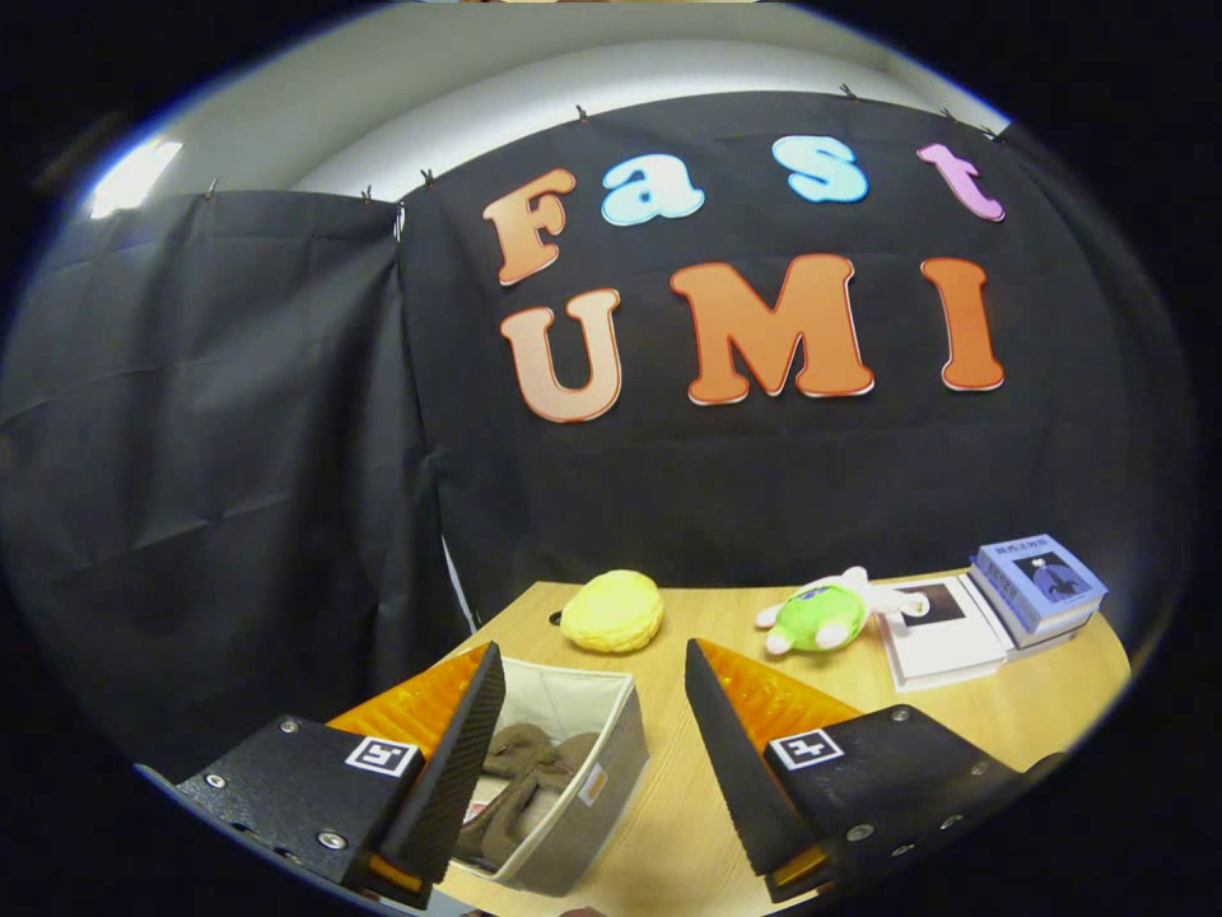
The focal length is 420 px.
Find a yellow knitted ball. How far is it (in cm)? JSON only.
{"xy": [612, 613], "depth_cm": 57.4}
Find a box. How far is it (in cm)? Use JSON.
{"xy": [578, 702], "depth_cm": 33.0}
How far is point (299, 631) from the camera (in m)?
0.691
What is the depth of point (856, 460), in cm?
68.5
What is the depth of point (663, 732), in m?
0.402
